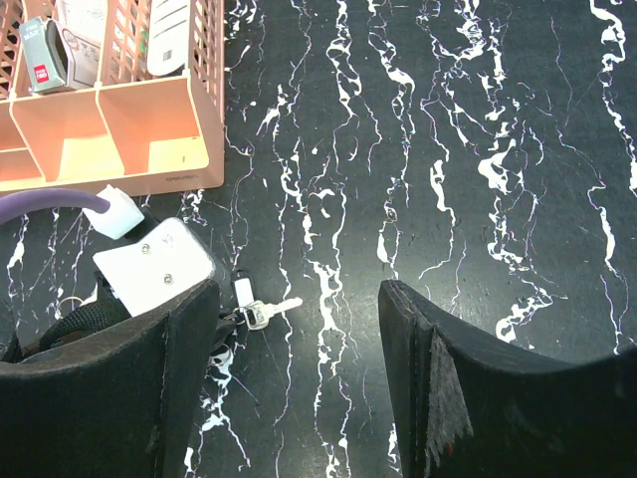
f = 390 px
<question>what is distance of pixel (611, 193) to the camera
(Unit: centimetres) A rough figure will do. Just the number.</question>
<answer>35</answer>
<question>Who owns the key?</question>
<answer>The photo doesn't show who owns it, so I can't tell.</answer>
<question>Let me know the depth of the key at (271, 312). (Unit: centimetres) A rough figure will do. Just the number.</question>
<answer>35</answer>
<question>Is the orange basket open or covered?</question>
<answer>Open at the top</answer>
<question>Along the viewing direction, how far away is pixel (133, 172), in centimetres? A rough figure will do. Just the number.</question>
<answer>38</answer>
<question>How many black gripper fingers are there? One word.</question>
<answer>Two</answer>
